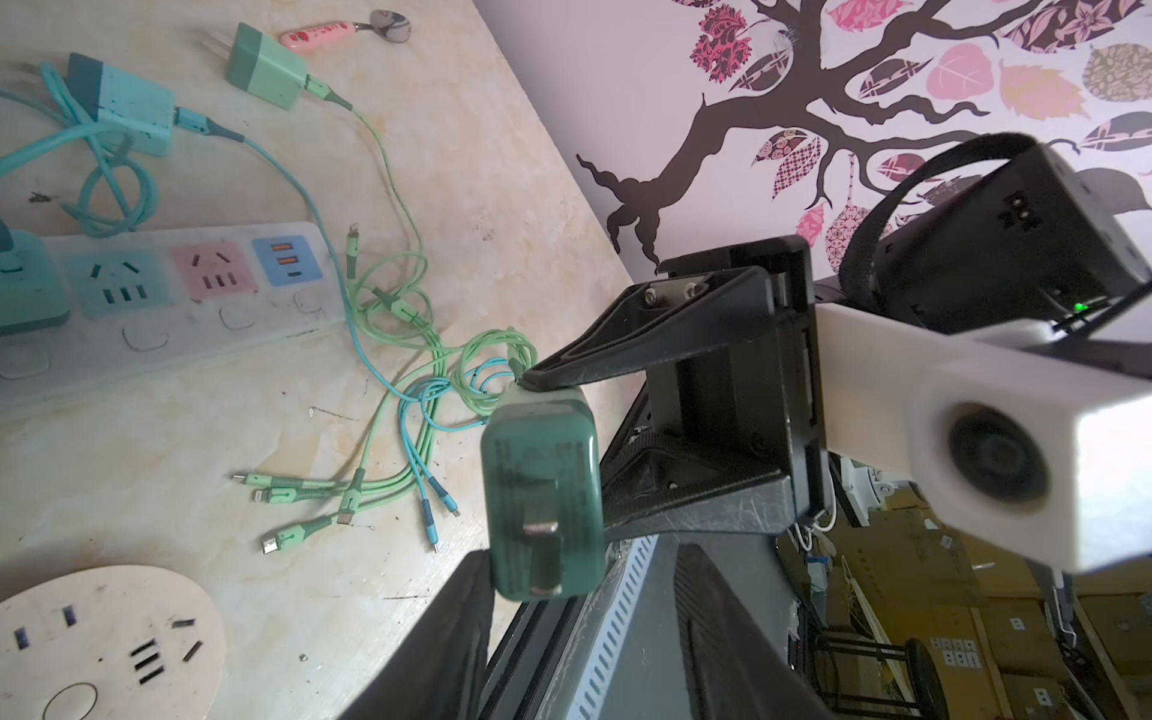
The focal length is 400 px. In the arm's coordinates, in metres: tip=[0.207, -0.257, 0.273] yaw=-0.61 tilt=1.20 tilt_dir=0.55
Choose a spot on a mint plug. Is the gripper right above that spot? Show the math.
Mint plug: at (541, 499)
Where the gripper would land: (581, 572)
Error right in the picture ≈ -0.016 m
Error up in the picture ≈ 0.012 m
Picture right, in the arm's axes = (cos(yaw), sin(yaw)) = (cos(-0.61), sin(-0.61)) = (0.820, -0.573)
Picture up, in the arm's axes = (-sin(yaw), cos(yaw)) = (0.573, 0.820)
Move = error right · picture right + error up · picture up = -0.016 · (0.820, -0.573) + 0.012 · (0.573, 0.820) = (-0.006, 0.019) m
Goal = tip + move = (0.207, -0.257) + (-0.006, 0.019) = (0.201, -0.238) m
Distance to move = √((-0.006)² + 0.019²) = 0.01992 m
Lined up (within 0.02 m)? 0.01992 < 0.02, so yes
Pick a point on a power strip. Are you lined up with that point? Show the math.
Power strip: at (187, 325)
Where the gripper would land: (581, 572)
Error right in the picture ≈ -0.101 m
Error up in the picture ≈ 0.127 m
Picture right, in the arm's axes = (cos(yaw), sin(yaw)) = (cos(-0.61), sin(-0.61)) = (0.820, -0.573)
Picture up, in the arm's axes = (-sin(yaw), cos(yaw)) = (0.573, 0.820)
Move = error right · picture right + error up · picture up = -0.101 · (0.820, -0.573) + 0.127 · (0.573, 0.820) = (-0.010, 0.162) m
Goal = tip + move = (0.207, -0.257) + (-0.010, 0.162) = (0.197, -0.095) m
Distance to move = √((-0.010)² + 0.162²) = 0.162 m
Lined up (within 0.02 m)? 0.162 ≥ 0.02, so no
